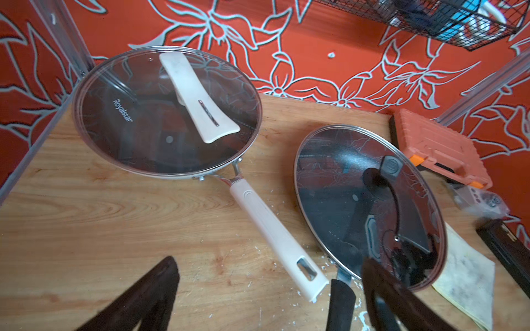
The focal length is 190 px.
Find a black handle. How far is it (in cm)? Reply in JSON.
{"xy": [343, 298], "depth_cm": 24.2}
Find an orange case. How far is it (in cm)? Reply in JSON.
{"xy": [433, 145], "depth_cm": 53.5}
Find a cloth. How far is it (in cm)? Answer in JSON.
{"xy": [464, 282], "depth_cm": 38.2}
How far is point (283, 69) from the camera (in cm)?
53.1
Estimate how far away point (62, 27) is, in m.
0.372
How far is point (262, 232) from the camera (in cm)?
24.4
